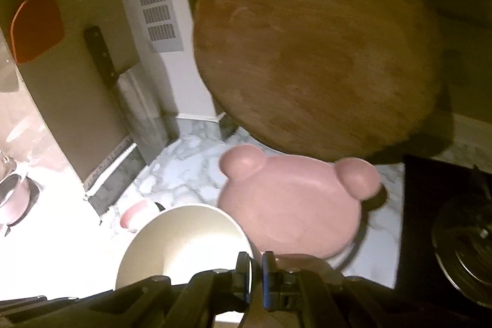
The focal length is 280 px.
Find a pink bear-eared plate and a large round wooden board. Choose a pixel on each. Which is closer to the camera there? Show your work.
Pink bear-eared plate: pixel (291, 204), depth ~ 39.7 cm
Large round wooden board: pixel (317, 43), depth ~ 33.0 cm
Comparison: 33.0 < 39.7
Closer to the camera: large round wooden board
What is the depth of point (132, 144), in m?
0.516
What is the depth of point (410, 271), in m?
0.320
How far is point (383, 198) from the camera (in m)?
0.416
